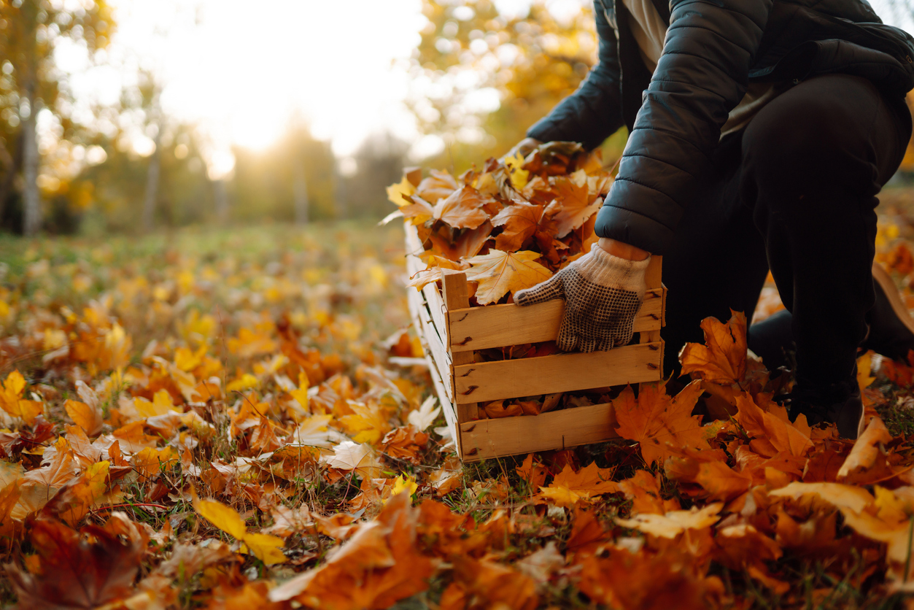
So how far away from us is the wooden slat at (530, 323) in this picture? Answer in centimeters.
80.2 centimeters.

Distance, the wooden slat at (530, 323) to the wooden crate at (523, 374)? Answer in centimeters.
Looks like 7.6 centimeters.

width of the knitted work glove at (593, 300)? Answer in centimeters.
About 12.6 centimeters.

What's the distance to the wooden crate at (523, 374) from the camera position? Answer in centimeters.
The depth is 82.4 centimeters.

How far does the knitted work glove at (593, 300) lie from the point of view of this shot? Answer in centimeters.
Roughly 76.4 centimeters from the viewpoint.

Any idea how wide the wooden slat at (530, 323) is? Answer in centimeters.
Approximately 4.7 centimeters.

